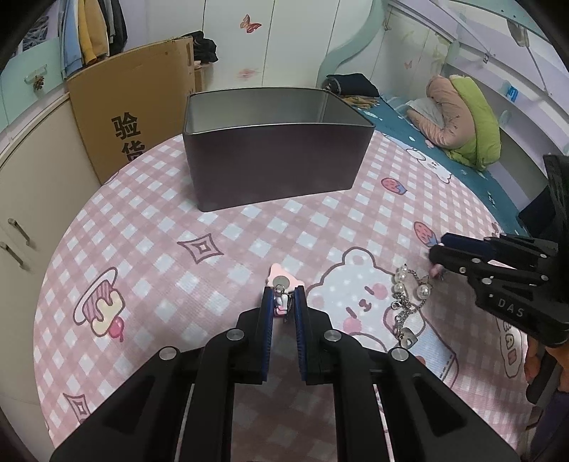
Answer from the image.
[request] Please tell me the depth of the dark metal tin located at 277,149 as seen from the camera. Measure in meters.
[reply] Estimated at 0.141 meters.
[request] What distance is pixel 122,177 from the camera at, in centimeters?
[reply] That's 18.2 centimeters.
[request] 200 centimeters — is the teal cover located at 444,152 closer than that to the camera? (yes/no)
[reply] Yes
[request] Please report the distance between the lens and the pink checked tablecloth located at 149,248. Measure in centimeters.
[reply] Around 14.0 centimeters.
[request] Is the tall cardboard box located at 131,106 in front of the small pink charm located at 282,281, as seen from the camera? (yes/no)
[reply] No
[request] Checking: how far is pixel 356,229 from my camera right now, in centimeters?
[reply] Its depth is about 17.4 centimeters.
